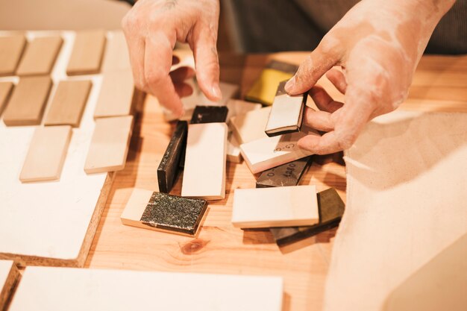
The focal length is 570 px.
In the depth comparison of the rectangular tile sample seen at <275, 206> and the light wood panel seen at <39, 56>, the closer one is the rectangular tile sample.
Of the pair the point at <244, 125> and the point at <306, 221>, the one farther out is the point at <244, 125>.
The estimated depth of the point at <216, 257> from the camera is 49.0 centimeters.
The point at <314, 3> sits 68.3 centimeters from the camera.
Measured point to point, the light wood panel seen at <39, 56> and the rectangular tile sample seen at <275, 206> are 36.8 centimeters apart.
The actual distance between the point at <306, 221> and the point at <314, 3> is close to 31.7 centimeters.
